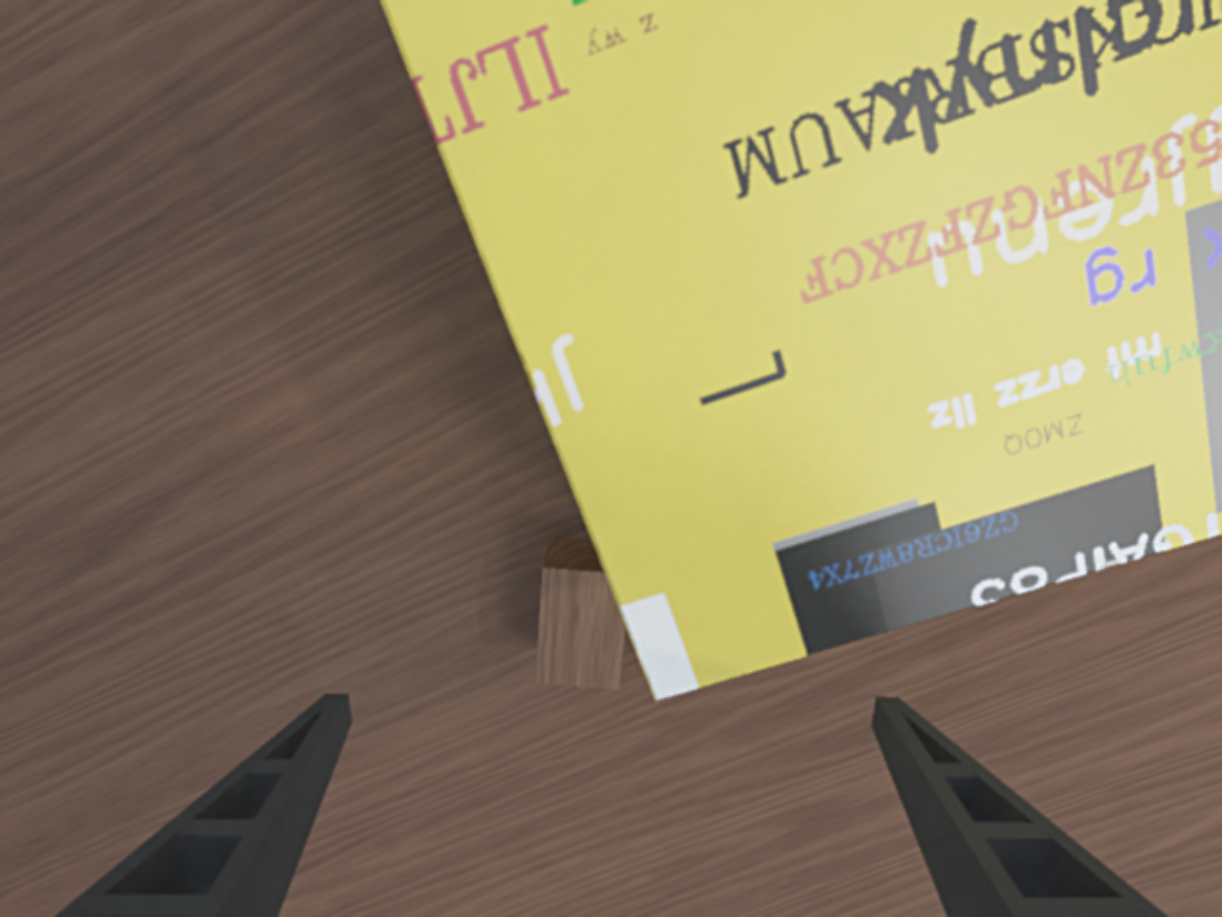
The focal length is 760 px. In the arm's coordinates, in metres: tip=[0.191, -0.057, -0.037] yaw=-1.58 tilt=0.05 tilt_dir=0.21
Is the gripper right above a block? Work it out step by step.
Block: at (577, 619)
Going straight down, the gripper lands at: (612, 585)
Error right in the image ≈ -0.009 m
Error up in the image ≈ -0.010 m
Image right, in the arm's axes = (cos(yaw), sin(yaw)) = (cos(-1.58), sin(-1.58)) = (-0.009, -1.000)
Image up, in the arm's axes = (-sin(yaw), cos(yaw)) = (1.000, -0.009)
Move = error right × image right + error up × image up = -0.009 × (-0.009, -1.000) + (-0.010) × (1.000, -0.009) = (-0.010, 0.009) m
Goal = tip + move = (0.191, -0.057) + (-0.010, 0.009) = (0.181, -0.048) m
Distance to move = √((-0.010)² + 0.009²) = 0.013 m
Lined up (within 0.02 m)? 0.013 < 0.02, so yes
